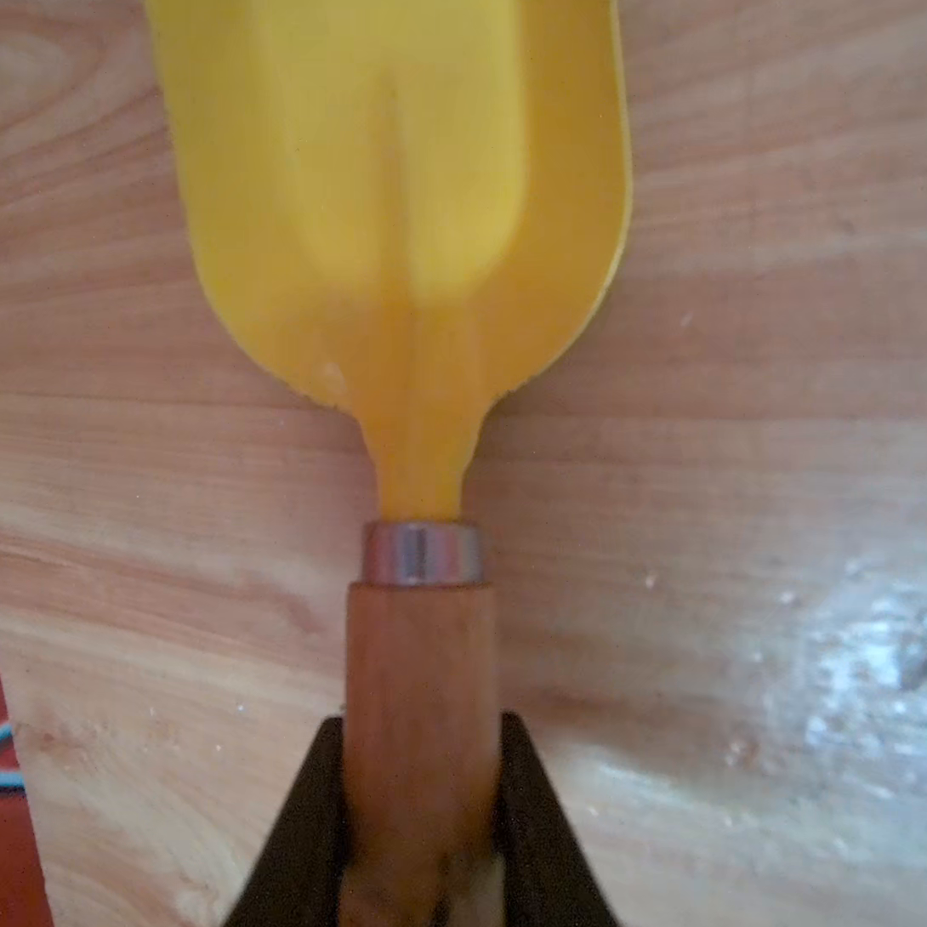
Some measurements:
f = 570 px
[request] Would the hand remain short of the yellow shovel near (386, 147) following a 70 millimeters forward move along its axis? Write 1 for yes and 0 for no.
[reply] 0
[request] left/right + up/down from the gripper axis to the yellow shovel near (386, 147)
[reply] left by 5 millimeters, up by 83 millimeters
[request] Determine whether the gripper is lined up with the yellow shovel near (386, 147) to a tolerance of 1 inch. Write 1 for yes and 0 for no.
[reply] 0
